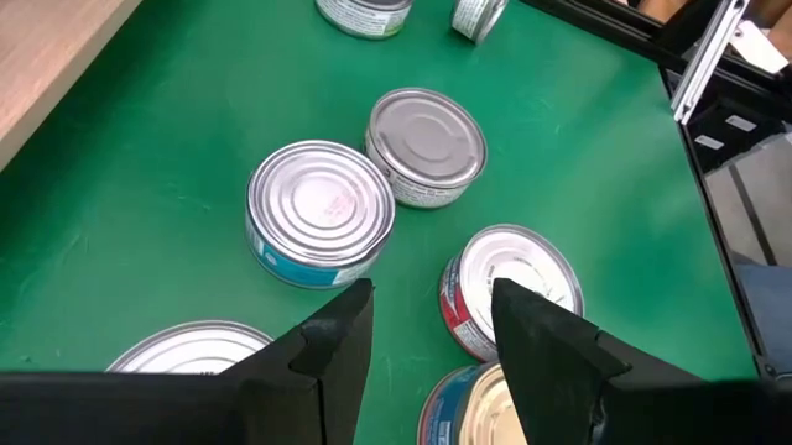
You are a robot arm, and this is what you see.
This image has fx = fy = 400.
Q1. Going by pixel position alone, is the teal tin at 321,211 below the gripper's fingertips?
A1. Nope

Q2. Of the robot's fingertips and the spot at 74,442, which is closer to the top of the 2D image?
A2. The robot's fingertips

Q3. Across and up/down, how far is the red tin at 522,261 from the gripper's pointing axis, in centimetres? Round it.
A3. Right 7 centimetres / down 5 centimetres

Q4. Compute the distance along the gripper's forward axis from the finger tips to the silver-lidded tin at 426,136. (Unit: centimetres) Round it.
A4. 18 centimetres

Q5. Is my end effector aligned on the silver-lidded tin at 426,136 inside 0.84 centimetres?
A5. Nope

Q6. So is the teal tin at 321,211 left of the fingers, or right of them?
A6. Left

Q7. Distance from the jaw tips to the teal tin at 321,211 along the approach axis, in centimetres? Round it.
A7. 11 centimetres

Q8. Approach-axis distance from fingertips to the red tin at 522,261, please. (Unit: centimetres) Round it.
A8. 13 centimetres

